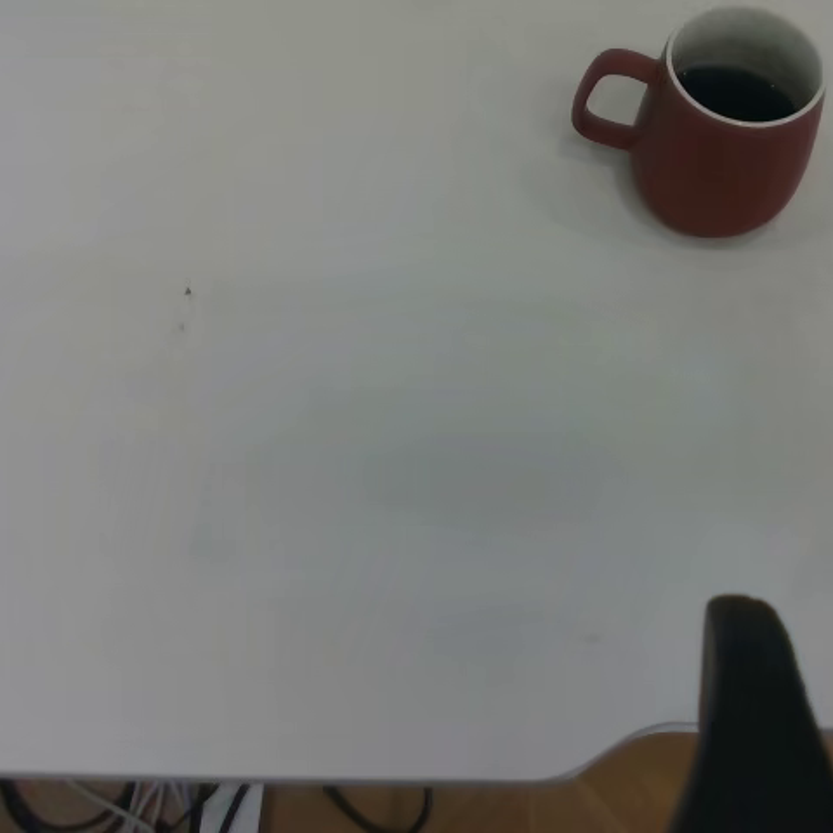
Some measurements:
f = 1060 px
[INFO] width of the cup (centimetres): 11
